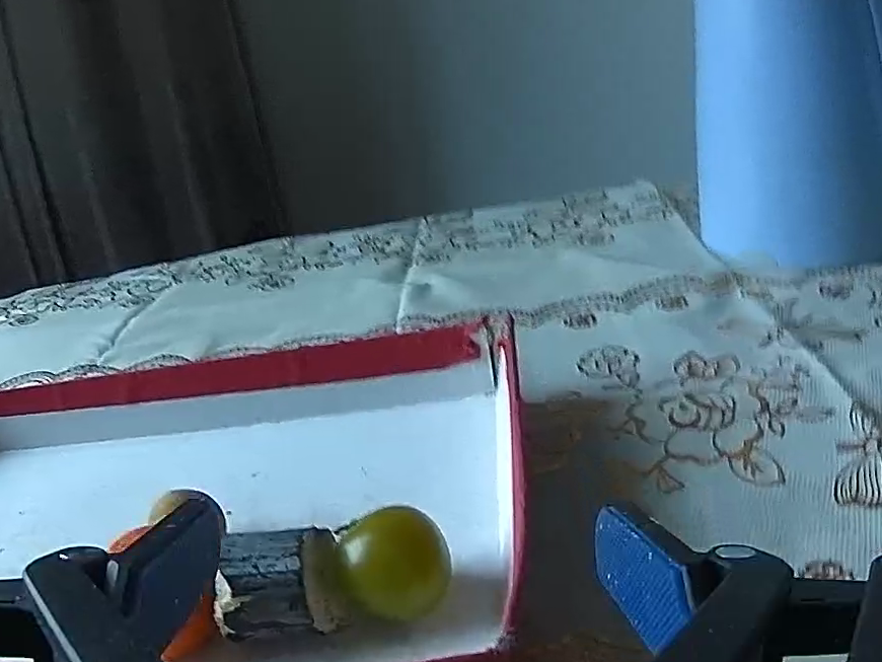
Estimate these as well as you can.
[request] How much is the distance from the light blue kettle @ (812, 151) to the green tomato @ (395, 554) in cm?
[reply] That's roughly 34.8 centimeters.
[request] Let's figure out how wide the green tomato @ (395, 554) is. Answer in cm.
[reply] Around 3.2 centimeters, I'd say.
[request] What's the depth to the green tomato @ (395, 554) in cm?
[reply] It's roughly 21.1 centimeters from the lens.
